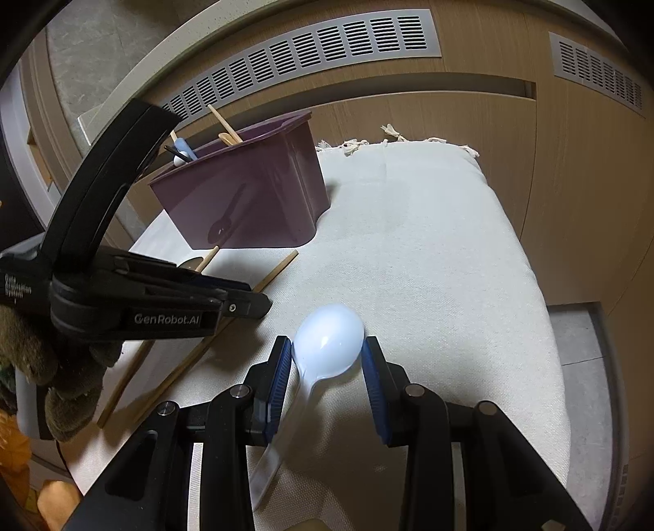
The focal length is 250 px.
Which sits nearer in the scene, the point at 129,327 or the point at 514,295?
the point at 129,327

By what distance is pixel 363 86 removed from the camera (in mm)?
286

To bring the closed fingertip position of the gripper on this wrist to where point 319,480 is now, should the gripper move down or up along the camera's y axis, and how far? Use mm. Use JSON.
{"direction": "down", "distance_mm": 65}

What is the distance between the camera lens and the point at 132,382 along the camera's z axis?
0.535ft

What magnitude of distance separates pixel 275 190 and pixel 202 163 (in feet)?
0.237

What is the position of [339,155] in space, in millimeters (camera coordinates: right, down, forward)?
(20, -184, 351)

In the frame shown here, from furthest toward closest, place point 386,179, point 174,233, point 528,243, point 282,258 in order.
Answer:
point 528,243 → point 174,233 → point 386,179 → point 282,258

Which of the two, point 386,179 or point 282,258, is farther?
point 386,179

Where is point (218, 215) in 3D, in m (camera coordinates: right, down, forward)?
(-0.105, -0.059, 0.227)

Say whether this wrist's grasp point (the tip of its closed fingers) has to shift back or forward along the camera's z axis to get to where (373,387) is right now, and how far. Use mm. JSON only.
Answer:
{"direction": "back", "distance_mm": 40}

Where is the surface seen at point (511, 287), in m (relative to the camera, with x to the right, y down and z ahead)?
(0.128, 0.008, 0.140)

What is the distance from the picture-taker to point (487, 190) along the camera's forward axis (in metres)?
0.218

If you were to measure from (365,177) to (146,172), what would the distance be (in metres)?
0.543

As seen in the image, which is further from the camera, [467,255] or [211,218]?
[211,218]

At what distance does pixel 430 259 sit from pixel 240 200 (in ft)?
0.538

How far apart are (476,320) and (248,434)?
13.8 cm

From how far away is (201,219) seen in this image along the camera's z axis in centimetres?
23.9

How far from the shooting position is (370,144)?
341mm

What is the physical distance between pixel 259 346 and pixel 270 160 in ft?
0.440

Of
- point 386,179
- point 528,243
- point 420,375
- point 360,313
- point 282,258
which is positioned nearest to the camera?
point 420,375

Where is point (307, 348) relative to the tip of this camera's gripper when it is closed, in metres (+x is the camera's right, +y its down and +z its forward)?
(-0.010, -0.002, -0.013)

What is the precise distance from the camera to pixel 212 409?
66mm

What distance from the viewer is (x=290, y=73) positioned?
28.0cm

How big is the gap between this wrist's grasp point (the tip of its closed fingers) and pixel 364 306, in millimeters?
46

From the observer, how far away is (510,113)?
237mm

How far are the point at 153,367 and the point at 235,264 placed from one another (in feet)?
0.418

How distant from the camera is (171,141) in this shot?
1.281 feet
